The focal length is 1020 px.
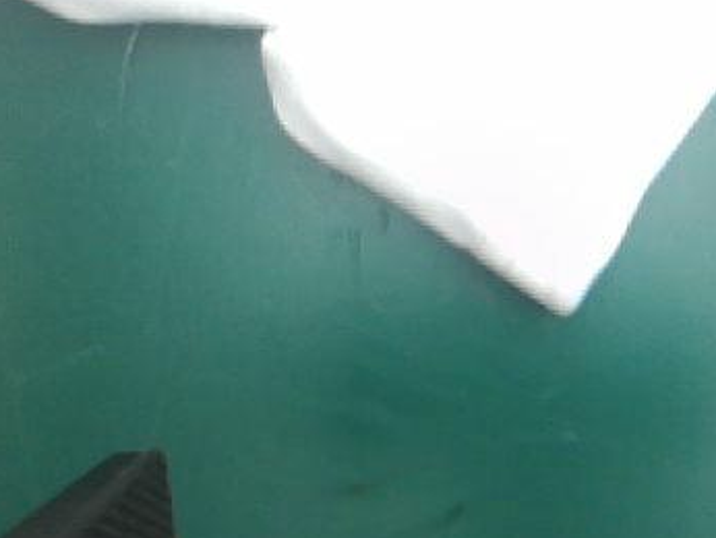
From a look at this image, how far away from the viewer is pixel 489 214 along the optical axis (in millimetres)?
188

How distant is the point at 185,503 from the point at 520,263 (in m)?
0.079

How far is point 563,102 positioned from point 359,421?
71 millimetres

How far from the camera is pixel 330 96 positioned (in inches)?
7.38

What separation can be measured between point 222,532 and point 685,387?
9.2cm

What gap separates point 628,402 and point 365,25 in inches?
3.35

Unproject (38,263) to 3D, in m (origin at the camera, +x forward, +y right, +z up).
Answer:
(0.202, -0.060, 0.001)

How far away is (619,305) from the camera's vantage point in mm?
188

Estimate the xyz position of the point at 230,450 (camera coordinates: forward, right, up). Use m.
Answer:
(0.199, -0.024, -0.035)

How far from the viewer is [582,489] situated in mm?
191

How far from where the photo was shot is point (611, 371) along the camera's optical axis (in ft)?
0.620

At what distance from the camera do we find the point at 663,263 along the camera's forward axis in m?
0.186

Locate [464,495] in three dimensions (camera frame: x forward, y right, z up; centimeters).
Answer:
(19.4, 2.0, -4.3)

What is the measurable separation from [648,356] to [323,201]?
0.222 feet

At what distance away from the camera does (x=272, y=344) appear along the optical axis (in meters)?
0.197

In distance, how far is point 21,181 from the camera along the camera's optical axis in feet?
0.658

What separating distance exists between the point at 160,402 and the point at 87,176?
1.77 inches

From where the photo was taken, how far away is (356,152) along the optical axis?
0.190m
